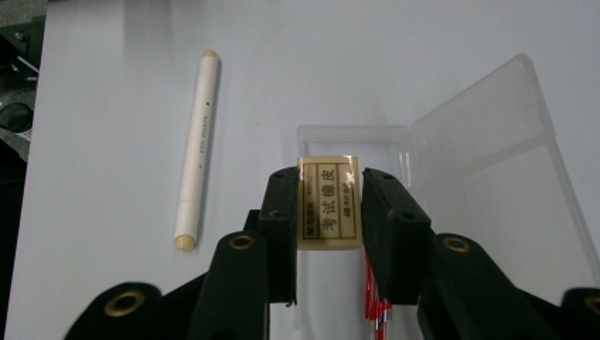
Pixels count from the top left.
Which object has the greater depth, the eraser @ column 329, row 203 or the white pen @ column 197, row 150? That's the white pen.
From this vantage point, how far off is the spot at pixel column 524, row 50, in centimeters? 24.2cm or so.
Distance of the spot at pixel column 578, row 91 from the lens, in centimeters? 22.7cm, roughly.
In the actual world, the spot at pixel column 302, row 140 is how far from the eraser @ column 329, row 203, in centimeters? Best guess: 13.2cm.
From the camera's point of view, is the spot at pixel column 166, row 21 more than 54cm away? No
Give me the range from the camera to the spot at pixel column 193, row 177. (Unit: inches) Around 7.6in.
